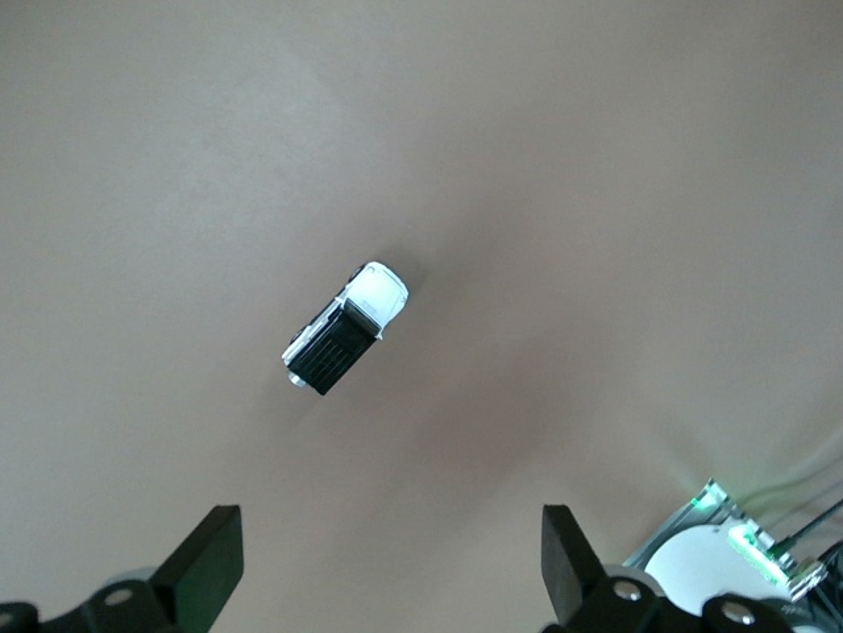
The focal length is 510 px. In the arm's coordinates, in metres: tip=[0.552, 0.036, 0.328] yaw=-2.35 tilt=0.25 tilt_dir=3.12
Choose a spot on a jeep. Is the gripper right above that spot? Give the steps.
Jeep: pixel (344, 331)
Spot straight below the gripper: (353, 304)
Gap right in the picture: about -0.009 m
Gap up in the picture: about -0.020 m
Picture right, in the arm's axes = (cos(yaw), sin(yaw)) = (cos(-2.35), sin(-2.35)) = (-0.703, -0.711)
Picture up, in the arm's axes = (-sin(yaw), cos(yaw)) = (0.711, -0.703)
Move = gap right * picture right + gap up * picture up = -0.009 * (-0.703, -0.711) + (-0.020) * (0.711, -0.703) = (-0.008, 0.020) m
New position = tip + move = (0.552, 0.036) + (-0.008, 0.020) = (0.544, 0.056) m
Distance to move = sqrt((-0.008)^2 + 0.020^2) = 0.022 m
Lined up (within 0.02 m)? 0.022 >= 0.02, so no
